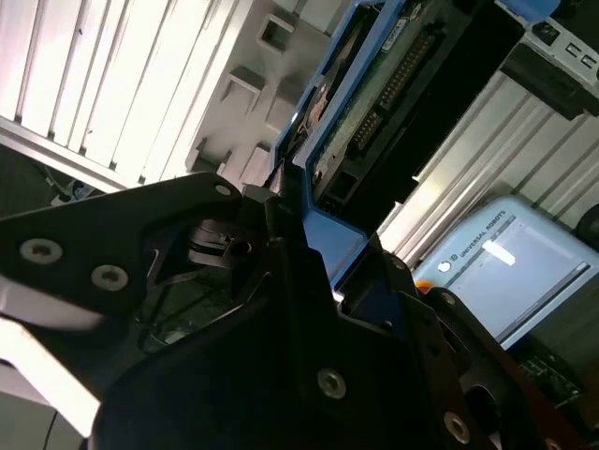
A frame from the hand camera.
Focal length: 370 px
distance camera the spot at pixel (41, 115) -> Close to 44.8 cm.
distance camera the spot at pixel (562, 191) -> Close to 49.7 cm.
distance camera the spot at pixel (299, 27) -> Close to 39.6 cm.
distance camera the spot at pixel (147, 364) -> Close to 6.2 cm.
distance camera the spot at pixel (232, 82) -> Close to 39.9 cm.
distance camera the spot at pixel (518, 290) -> Close to 53.6 cm.
